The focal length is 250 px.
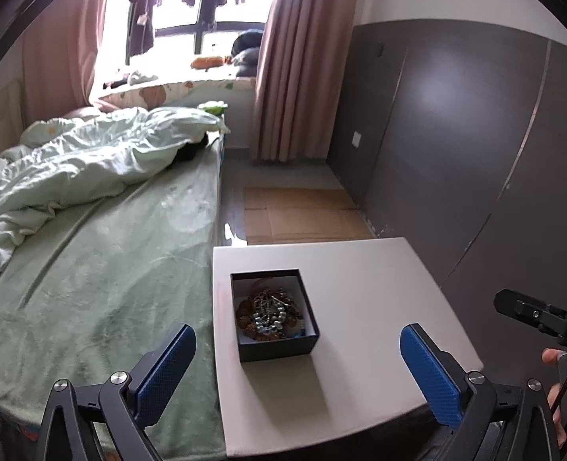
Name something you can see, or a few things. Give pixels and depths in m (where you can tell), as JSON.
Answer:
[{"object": "dark wall", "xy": [473, 136], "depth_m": 0.596}, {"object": "green sheet", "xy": [96, 264], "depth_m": 0.381}, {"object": "small black open box", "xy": [275, 315], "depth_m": 0.317}, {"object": "white table", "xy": [374, 295], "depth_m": 0.404}, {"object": "crumpled quilt", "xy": [76, 164]}]

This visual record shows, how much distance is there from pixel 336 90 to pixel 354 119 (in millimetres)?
307

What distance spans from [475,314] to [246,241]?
99.5 centimetres

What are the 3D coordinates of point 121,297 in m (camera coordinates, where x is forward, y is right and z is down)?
(0.334, -0.273, 0.105)

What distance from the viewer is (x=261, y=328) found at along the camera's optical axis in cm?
29.5

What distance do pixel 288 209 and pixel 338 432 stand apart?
3.942 feet

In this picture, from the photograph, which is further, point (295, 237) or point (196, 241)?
point (295, 237)

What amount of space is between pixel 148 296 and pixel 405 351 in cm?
38.2

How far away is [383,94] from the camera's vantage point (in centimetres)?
108.6

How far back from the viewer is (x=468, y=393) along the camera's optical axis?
4.9 cm

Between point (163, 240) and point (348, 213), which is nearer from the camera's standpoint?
point (163, 240)

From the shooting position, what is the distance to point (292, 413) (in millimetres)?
239

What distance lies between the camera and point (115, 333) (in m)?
0.285

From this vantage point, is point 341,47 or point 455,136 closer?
point 455,136

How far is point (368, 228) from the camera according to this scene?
1307mm

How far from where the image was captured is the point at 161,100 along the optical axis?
1.394 m

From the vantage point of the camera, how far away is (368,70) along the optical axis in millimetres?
1180

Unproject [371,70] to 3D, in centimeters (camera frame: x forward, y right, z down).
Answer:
(115.8, 49.6, -96.2)
